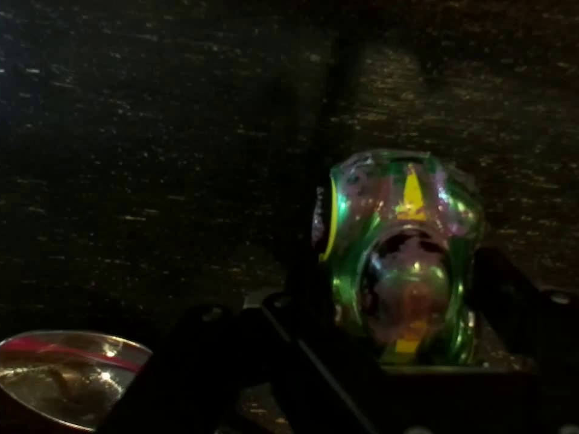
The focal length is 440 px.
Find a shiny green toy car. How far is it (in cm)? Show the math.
Location: (399, 216)
Edges: (318, 252), (471, 263)
Apparent span = sqrt((471 - 318)^2 + (263 - 252)^2) = 153 px
Actual span ≈ 4.9 cm
Distance from the camera = focal length * actual span / apparent span = 440 * 4.9 / 153 = 14.1 cm
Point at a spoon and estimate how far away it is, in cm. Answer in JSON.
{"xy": [64, 371], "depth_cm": 16.6}
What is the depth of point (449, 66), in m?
0.17
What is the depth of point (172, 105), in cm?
16.8
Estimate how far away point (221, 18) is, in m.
0.16
